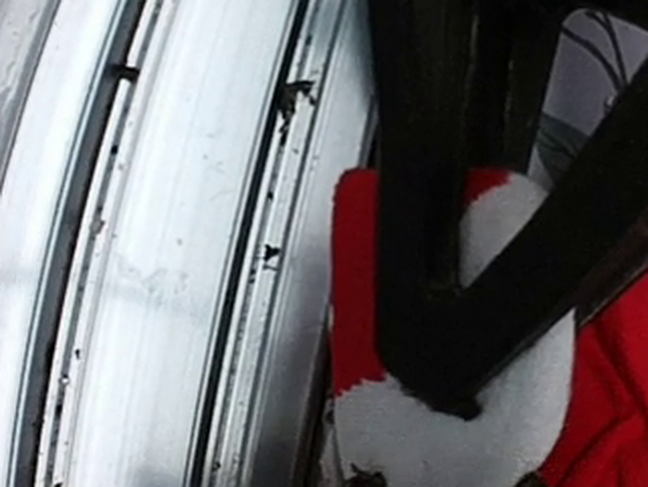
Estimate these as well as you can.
From where the camera is, is point (523, 207) the more distant one compared to point (582, 31)? (yes/no)
No
Looking at this photo, what's the depth of point (578, 211)? A rough figure will do.
Its depth is about 70 mm.
How far back from the lens is point (507, 85)? A rough figure will do.
Close to 98 mm.
Kindly provide the distance between point (523, 207) and point (497, 106). A rough figure will do.
Looks like 18 mm.
Give the depth of point (324, 366) relative to the camera. A rough figure will do.
Its depth is about 116 mm.
So how far is point (582, 31) from point (324, 366)? A rough figure will do.
About 82 mm apart.
Tell me if point (309, 360) is nearer to the camera than 200 mm. (yes/no)
Yes
i need the depth for point (497, 106)
A rough figure will do.
Estimated at 97 mm.
